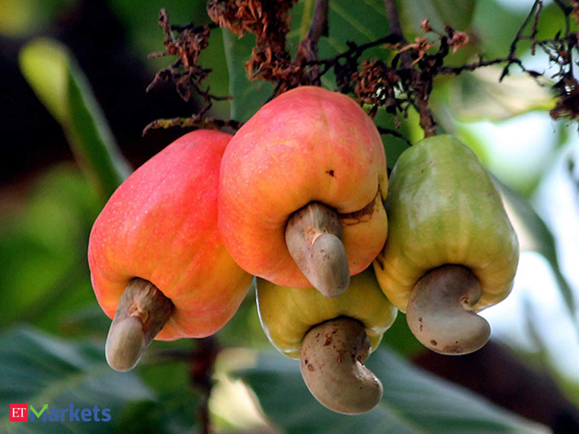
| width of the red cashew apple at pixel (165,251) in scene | 2.4 in. |
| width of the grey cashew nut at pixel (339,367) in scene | 1.0 in. |
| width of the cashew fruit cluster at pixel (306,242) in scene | 6.1 in. |
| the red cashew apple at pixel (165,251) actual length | 3.5 in. |
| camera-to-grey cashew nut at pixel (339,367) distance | 15.3 in. |
